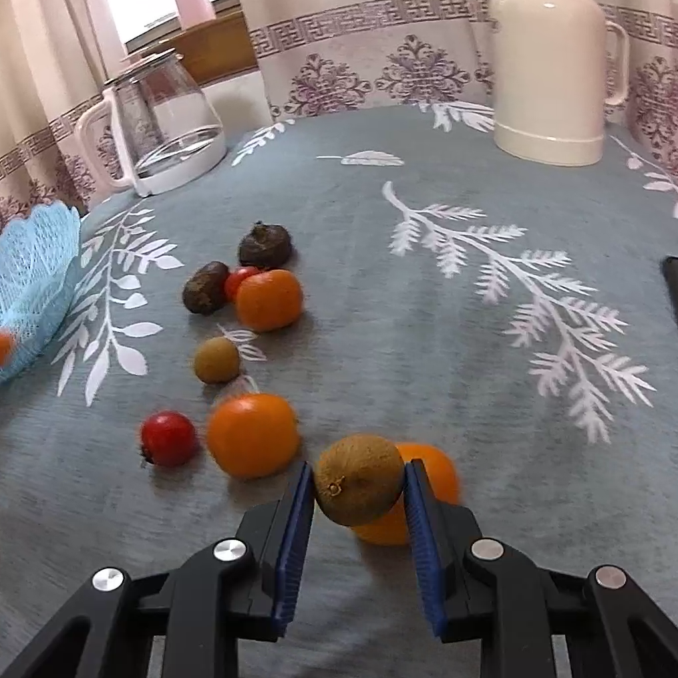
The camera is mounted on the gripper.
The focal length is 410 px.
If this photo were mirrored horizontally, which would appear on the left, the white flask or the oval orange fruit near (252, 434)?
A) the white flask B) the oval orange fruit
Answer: A) the white flask
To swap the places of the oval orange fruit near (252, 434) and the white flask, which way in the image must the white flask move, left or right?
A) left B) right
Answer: A) left
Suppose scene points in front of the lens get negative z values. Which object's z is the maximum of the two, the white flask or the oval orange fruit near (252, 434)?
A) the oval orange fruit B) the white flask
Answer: A) the oval orange fruit
